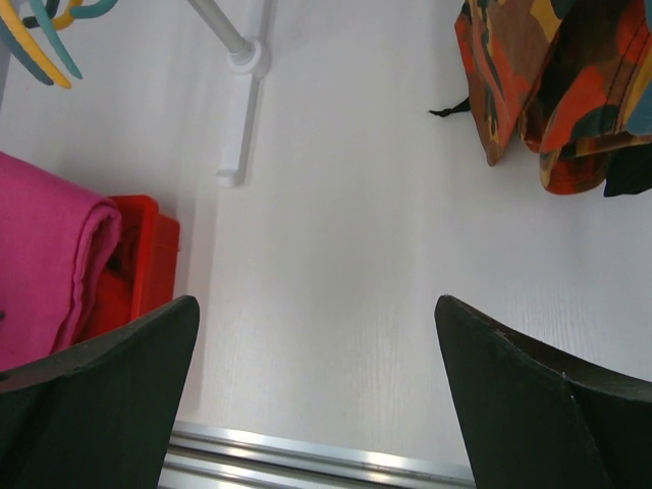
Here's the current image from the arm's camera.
> How far does the camera sit from point 170,15? Reply in plain English.
Estimated at 25 in.
> Camera distance of point 488,393? Reply in plain English.
Approximately 4 in.
> Please identify which of point 96,199 and point 166,377 is nearest the camera. Reply in plain English.
Point 166,377 is nearer the lens.
> Point 166,377 is how far from point 170,15? Reply in plain English.
Best guess: 27 in.
> In the actual world, point 347,194 is how far from point 488,393? Reply in plain English.
It's about 16 in.
